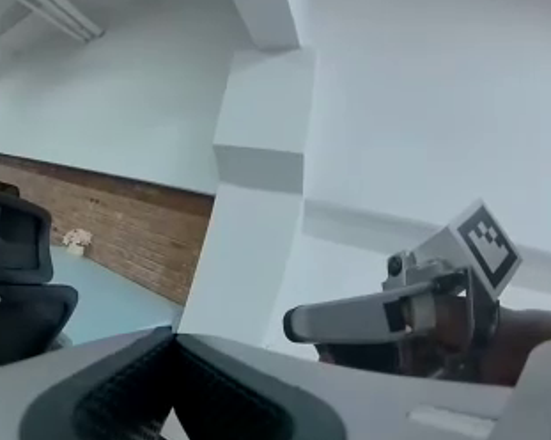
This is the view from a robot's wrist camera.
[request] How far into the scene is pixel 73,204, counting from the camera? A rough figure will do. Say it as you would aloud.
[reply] one hundred seventy-eight centimetres
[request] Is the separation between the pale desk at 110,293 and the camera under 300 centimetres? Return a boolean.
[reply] true
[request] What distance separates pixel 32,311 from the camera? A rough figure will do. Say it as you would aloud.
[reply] forty-two centimetres
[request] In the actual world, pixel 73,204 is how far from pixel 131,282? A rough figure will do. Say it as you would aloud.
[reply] ninety-five centimetres
